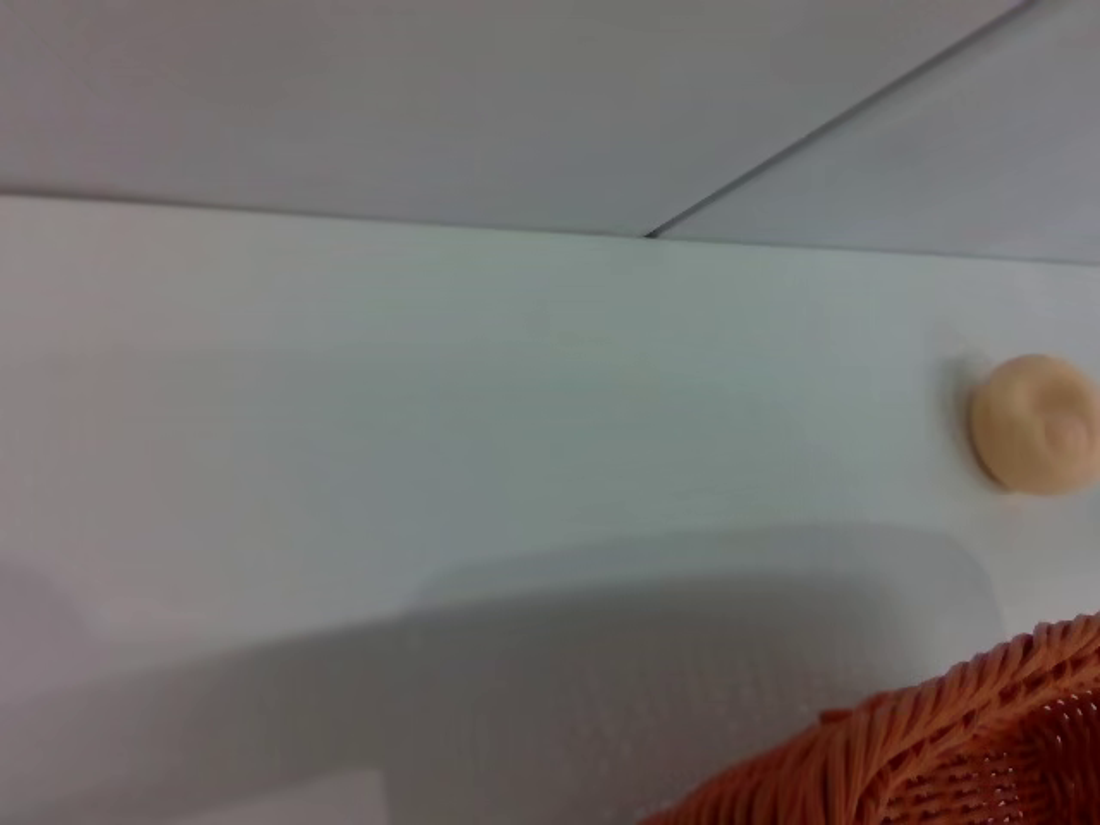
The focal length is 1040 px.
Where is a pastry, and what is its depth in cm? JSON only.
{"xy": [1032, 425], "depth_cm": 45.0}
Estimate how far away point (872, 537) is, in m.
0.404
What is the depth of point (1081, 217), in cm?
49.5
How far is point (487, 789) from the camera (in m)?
0.271
